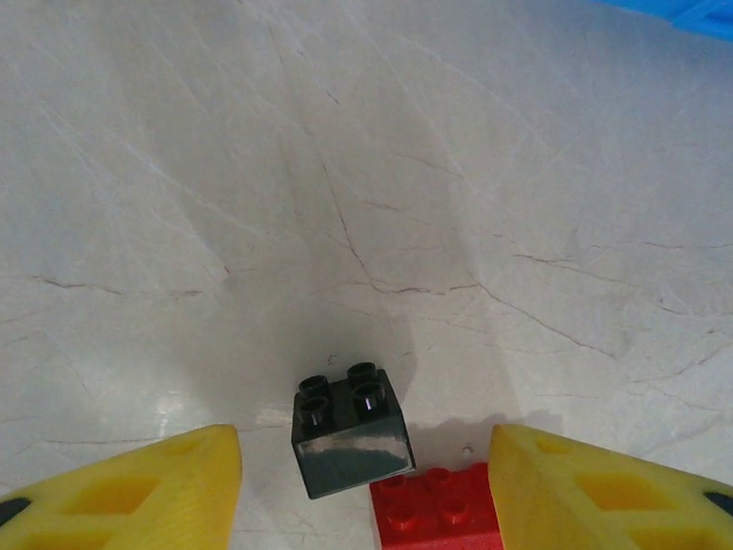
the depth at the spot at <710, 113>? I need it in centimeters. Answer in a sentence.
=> The camera sees the spot at <710, 113> at a depth of 15.4 centimeters.
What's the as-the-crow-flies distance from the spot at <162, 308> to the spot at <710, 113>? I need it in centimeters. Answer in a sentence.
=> Measured in 3D, the distance from the spot at <162, 308> to the spot at <710, 113> is 19.1 centimeters.
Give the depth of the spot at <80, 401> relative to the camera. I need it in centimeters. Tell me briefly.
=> The depth of the spot at <80, 401> is 14.4 centimeters.
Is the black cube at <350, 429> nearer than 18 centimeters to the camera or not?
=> yes
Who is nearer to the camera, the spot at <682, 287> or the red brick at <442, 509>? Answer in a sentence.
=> Of the two, the spot at <682, 287> and the red brick at <442, 509>, the one nearest the camera is the red brick at <442, 509>.
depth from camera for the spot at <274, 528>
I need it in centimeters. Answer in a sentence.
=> From the viewpoint of this photo, the spot at <274, 528> is 16.1 centimeters away.
